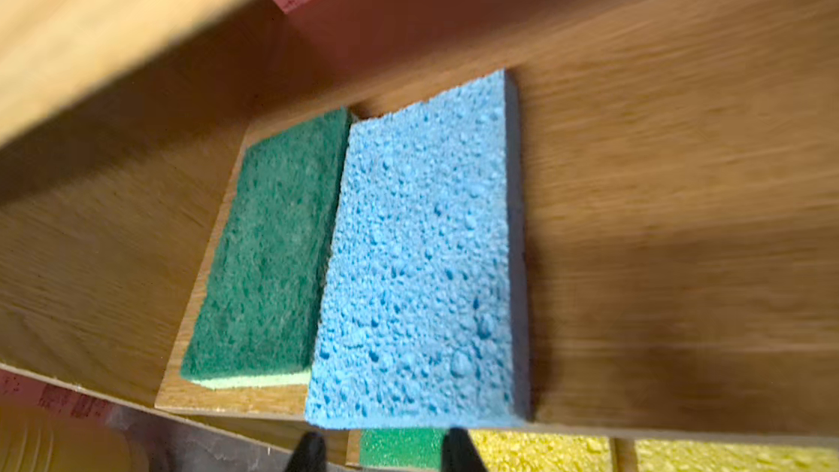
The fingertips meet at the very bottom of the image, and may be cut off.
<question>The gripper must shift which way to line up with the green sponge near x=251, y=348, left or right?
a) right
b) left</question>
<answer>b</answer>
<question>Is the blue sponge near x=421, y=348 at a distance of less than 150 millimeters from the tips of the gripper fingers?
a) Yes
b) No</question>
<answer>a</answer>
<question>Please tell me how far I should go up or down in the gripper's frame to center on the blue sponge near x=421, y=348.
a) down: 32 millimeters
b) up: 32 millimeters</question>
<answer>a</answer>
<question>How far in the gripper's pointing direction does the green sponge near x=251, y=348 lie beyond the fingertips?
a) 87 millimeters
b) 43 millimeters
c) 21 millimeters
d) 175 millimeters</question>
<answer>a</answer>
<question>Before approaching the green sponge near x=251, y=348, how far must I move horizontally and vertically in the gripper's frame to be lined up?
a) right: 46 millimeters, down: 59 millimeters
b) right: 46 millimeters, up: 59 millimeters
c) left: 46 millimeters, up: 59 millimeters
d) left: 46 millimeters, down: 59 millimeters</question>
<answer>d</answer>
